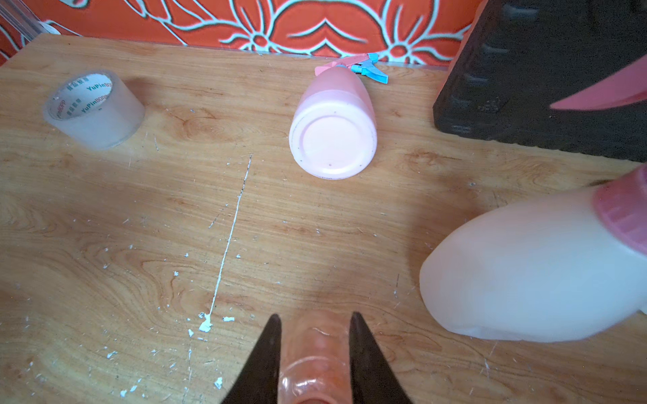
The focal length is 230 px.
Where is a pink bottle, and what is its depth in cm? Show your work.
Pixel: (333, 135)
Opposite edges: (291, 127), (374, 119)
Span in the image = sqrt((374 - 291)^2 + (127 - 119)^2) = 83 px
Real span: about 7.3 cm
Distance from the camera = focal length * real span / span in the image = 230 * 7.3 / 83 = 20.2 cm
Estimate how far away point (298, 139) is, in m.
0.211
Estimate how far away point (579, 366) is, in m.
0.172
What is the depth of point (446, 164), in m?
0.258
